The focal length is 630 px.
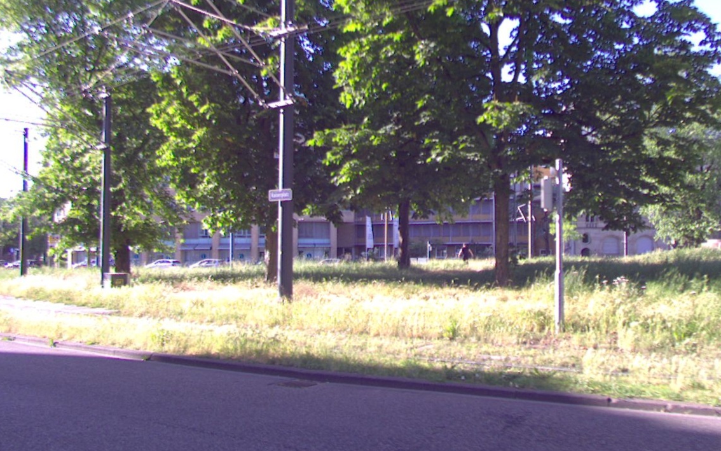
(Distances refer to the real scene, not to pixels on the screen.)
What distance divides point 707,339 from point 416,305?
5.64 m

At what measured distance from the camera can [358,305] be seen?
1358 centimetres

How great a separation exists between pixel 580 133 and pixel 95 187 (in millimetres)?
22024

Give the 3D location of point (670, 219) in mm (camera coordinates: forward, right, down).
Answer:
(55817, 28665, -592)

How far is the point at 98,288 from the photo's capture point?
909 inches

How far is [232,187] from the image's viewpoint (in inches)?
804

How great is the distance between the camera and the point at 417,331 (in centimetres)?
1197

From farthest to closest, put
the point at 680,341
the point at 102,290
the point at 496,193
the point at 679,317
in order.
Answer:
1. the point at 102,290
2. the point at 496,193
3. the point at 679,317
4. the point at 680,341

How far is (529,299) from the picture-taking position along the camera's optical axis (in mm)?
12860

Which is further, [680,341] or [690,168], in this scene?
[690,168]

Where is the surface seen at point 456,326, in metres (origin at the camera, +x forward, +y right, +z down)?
(11.60, 1.79, 1.81)

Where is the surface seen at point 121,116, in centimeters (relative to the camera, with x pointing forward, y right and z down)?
(2758, -969, -432)

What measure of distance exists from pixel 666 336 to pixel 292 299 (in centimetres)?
897

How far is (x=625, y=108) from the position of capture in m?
17.3

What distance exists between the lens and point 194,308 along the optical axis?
17.4m

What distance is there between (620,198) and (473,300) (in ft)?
12.3

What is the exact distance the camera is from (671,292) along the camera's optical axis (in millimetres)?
11751

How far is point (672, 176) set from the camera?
1497 centimetres

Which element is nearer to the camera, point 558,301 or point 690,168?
point 558,301

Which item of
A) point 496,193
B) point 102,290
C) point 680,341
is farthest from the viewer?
point 102,290

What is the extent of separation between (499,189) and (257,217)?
9.01 m

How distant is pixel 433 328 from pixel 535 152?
4840mm

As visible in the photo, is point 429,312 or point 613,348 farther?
point 429,312
